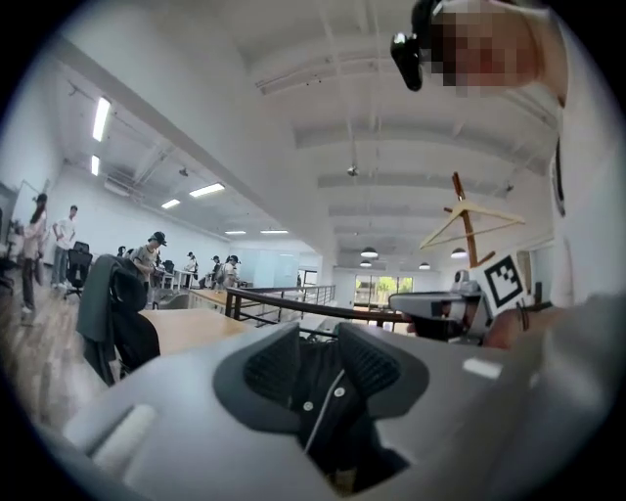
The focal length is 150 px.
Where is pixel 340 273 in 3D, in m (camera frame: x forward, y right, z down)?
(6.533, 1.053, 1.071)

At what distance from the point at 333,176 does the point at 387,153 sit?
4.755ft

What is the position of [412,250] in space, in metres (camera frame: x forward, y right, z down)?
(6.173, 4.398, 0.013)

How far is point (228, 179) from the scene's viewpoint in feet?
4.559

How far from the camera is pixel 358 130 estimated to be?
6.702 feet

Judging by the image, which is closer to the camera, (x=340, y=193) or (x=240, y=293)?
(x=240, y=293)

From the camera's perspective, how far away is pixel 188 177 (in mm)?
2870

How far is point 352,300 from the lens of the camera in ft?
20.498

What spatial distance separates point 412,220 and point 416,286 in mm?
3225

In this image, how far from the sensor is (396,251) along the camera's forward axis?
20.709 feet

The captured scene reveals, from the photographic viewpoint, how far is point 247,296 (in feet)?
4.511

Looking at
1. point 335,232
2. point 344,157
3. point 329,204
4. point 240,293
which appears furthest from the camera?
point 335,232

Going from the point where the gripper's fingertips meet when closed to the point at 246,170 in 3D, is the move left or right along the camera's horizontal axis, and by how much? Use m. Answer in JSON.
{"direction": "left", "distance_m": 0.816}

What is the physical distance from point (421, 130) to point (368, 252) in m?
3.615

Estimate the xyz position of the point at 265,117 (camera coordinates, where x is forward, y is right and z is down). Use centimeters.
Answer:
(151.6, -69.1, -175.9)

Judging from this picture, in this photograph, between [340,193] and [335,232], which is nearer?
[340,193]

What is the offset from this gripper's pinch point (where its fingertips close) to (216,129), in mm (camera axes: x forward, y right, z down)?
(877, -949, -1177)

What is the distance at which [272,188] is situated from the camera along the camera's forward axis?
2003mm

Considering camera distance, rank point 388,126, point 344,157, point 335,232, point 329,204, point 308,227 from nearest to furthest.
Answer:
point 388,126, point 344,157, point 308,227, point 329,204, point 335,232

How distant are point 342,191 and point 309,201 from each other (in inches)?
46.15

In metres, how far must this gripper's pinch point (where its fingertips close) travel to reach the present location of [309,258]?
5.572

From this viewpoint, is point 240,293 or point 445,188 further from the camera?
point 445,188

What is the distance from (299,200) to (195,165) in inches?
103.71

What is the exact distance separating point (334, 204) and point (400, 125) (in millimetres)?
3028

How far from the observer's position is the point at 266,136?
1.636m

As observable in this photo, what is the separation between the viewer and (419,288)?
5.986 meters

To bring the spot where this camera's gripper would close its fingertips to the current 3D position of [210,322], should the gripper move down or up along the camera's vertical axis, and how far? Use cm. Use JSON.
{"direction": "down", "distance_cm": 54.2}
